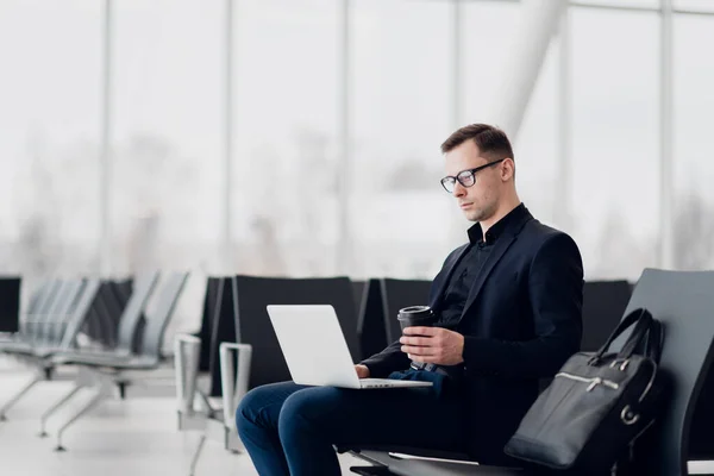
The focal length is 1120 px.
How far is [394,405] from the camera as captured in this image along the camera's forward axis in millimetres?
2689

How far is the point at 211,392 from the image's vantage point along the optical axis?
4660 millimetres

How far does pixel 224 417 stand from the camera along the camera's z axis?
14.1 ft

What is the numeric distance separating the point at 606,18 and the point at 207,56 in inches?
162

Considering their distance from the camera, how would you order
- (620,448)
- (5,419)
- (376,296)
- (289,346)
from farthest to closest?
(5,419)
(376,296)
(289,346)
(620,448)

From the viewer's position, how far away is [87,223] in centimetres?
1041

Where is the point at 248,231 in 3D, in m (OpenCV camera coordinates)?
(-1.04, -0.06, 10.69)

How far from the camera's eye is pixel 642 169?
11703 millimetres

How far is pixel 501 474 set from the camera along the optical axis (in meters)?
2.53

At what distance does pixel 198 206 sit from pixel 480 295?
8073 millimetres

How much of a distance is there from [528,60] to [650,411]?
6.85 m

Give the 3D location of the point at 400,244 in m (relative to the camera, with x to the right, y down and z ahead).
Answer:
(0.43, 0.06, 11.09)

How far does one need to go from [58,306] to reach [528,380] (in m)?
7.00

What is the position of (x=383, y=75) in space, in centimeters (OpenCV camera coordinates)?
(26, -160, 1101)

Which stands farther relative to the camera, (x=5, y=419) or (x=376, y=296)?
(x=5, y=419)

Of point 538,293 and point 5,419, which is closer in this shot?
point 538,293

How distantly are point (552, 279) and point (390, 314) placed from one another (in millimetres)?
1760

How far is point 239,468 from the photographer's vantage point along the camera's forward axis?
5098 millimetres

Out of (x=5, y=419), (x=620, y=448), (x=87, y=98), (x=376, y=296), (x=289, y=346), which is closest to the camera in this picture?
(x=620, y=448)

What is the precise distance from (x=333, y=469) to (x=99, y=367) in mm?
3772

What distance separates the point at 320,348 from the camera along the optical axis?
272 cm

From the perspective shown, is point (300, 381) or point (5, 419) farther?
point (5, 419)

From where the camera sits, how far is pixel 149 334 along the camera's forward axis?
6500 mm
